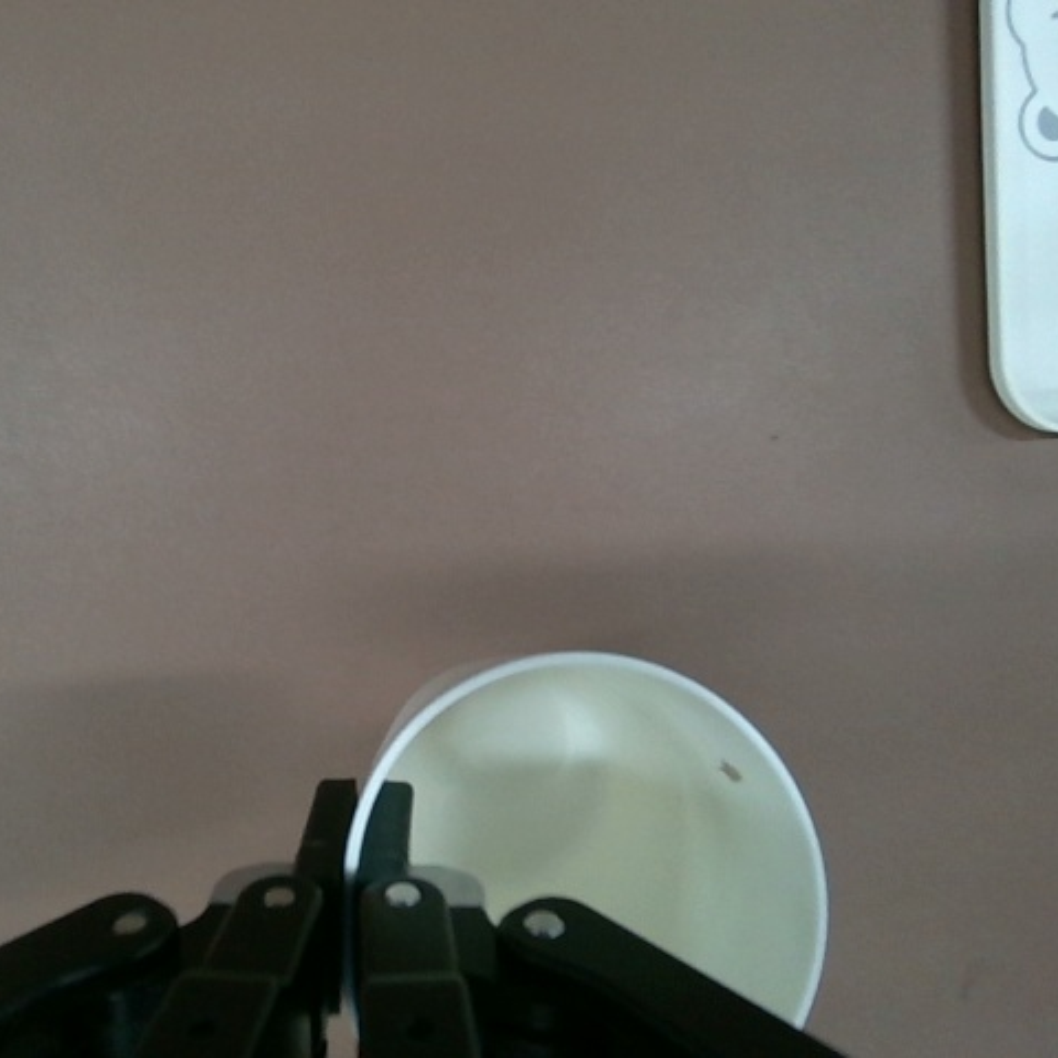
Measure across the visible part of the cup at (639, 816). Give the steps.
Real size: about 7.5 cm
Opposite edges: (391, 733), (824, 878)
Size in pixels = sqrt((824 - 391)^2 + (878 - 733)^2) = 457 px
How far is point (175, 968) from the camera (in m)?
0.11
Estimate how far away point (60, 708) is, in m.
0.32
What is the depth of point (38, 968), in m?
0.10
